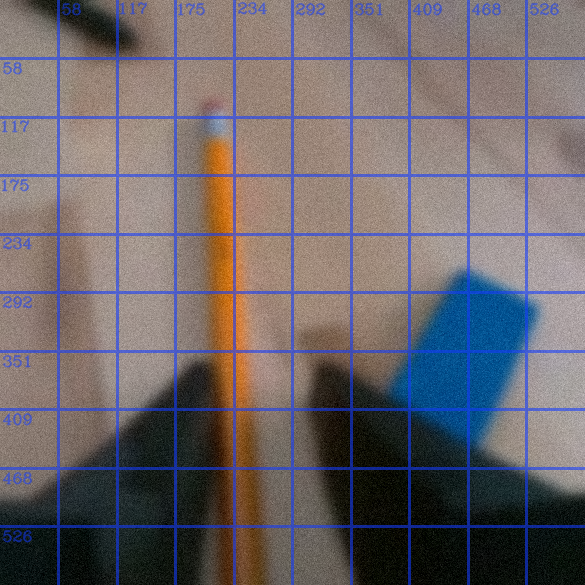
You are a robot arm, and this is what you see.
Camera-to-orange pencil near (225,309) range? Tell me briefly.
Maybe 10.4cm.
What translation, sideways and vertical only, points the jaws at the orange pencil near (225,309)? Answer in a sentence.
Correction is 1.0cm to the left and 1.6cm up.
